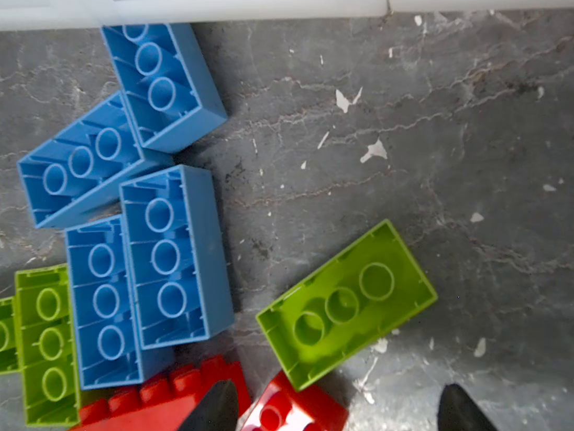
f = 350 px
> Up or down in the image: which way must the small blue brick at (75, 170) move to reach the blue lego at (179, 286)?
down
> To get to the green brick at (368, 290) in this view, which way must the blue lego at (179, 286) slide, left or right?
right
> Which direction, right or left, would a robot push the blue lego at (179, 286) to get it to the small blue brick at (75, 170)?
left
> In image coordinates, must the green brick at (368, 290) move up or down to reach the small blue brick at (75, 170)?
up
